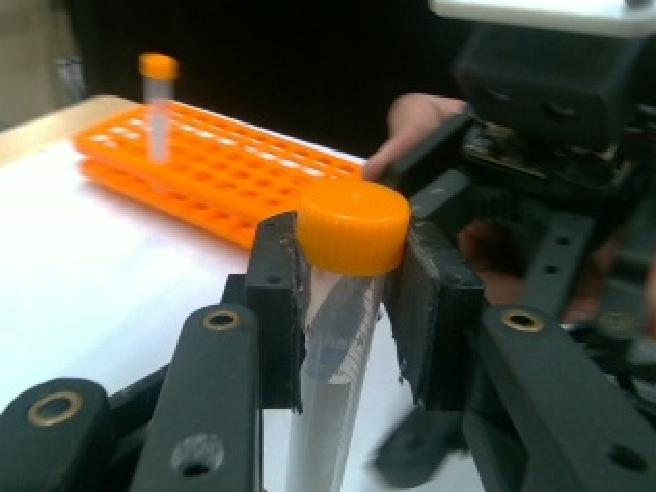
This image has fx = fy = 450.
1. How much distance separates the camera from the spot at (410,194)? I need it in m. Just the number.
0.159
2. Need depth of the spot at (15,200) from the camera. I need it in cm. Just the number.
36.5
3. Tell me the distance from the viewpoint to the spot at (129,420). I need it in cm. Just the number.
6.5
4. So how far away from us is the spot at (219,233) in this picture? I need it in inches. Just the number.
14.0
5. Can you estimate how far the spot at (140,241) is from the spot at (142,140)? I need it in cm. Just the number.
9.9
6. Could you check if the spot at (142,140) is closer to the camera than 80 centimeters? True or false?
true
